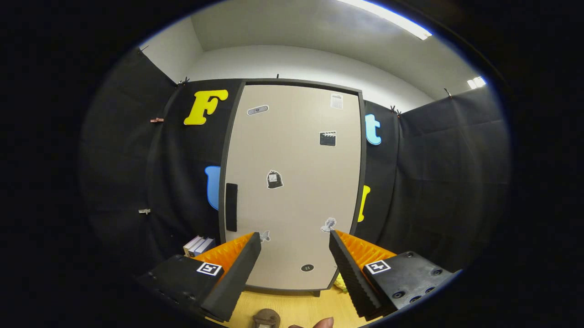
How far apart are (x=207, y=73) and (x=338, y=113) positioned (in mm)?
1238

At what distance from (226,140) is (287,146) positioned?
0.17 meters

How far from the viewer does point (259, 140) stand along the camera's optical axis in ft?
1.22

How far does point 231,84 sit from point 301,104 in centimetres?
82.4

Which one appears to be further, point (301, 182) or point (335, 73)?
point (335, 73)

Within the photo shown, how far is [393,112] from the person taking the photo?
1.03 meters

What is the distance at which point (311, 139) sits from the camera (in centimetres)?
37.9

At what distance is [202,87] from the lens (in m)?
0.79

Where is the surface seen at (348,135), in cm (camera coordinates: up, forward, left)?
(10.9, 38.4, -14.5)

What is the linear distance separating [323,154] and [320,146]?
0.079 ft

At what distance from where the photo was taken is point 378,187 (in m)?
1.01

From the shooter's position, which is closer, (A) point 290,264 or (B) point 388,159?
(A) point 290,264

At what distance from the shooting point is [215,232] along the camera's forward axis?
0.77m

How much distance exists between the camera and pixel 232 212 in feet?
1.18

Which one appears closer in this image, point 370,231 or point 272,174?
point 272,174

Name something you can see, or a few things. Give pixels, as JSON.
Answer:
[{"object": "wooden floor", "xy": [296, 310]}]

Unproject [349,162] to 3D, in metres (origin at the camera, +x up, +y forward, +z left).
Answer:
(0.022, 0.384, -0.143)

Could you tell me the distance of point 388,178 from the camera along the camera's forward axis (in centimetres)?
102.0
